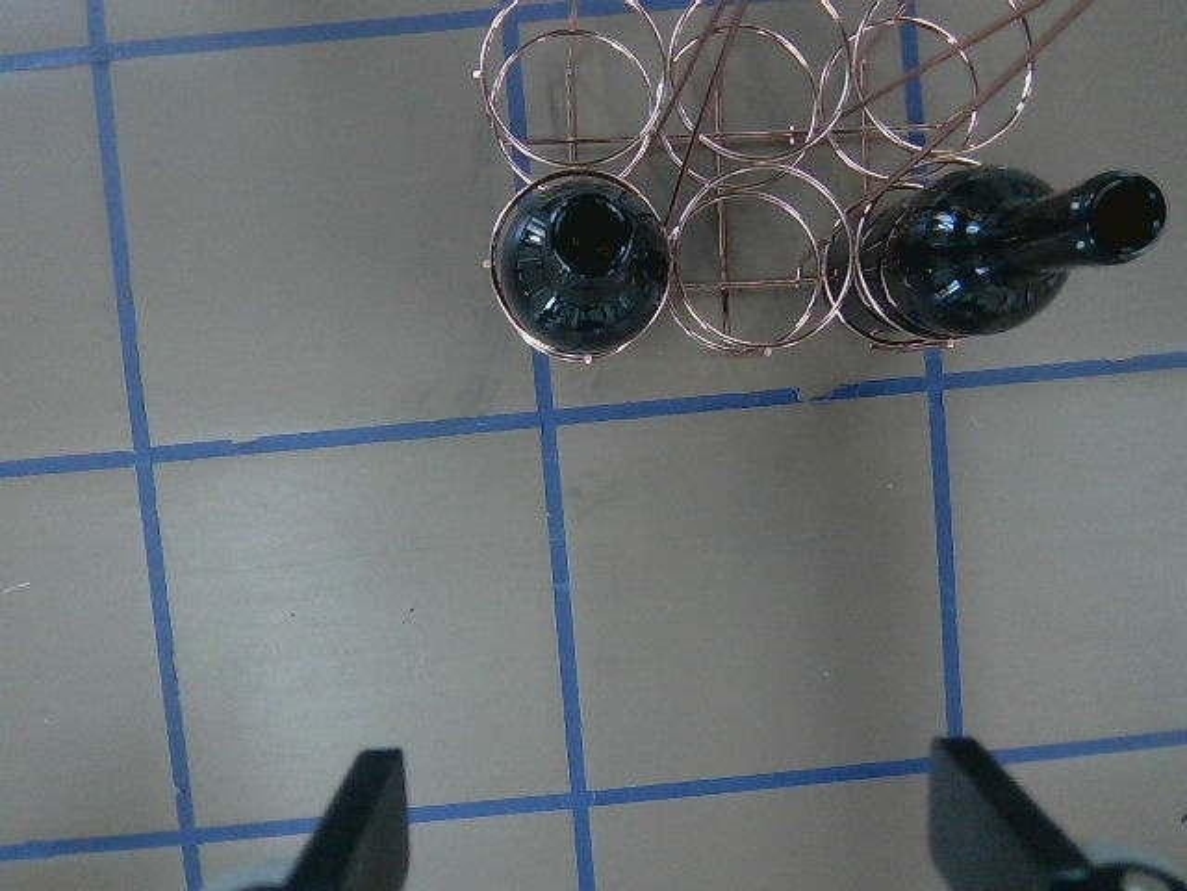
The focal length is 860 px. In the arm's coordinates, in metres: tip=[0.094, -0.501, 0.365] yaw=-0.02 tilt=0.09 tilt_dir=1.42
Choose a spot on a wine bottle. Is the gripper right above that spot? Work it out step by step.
Wine bottle: at (961, 260)
Where the gripper would land: (613, 535)
Error right in the image ~ 0.138 m
Error up in the image ~ 0.130 m
Image right, in the arm's axes = (cos(yaw), sin(yaw)) = (cos(-0.02), sin(-0.02)) = (1.000, -0.020)
Image up, in the arm's axes = (-sin(yaw), cos(yaw)) = (0.020, 1.000)
Move = error right * image right + error up * image up = 0.138 * (1.000, -0.020) + 0.130 * (0.020, 1.000) = (0.141, 0.127) m
New position = tip + move = (0.094, -0.501) + (0.141, 0.127) = (0.235, -0.374) m
Distance to move = sqrt(0.141**2 + 0.127**2) = 0.190 m
Lined up (within 0.02 m)? 0.190 >= 0.02, so no
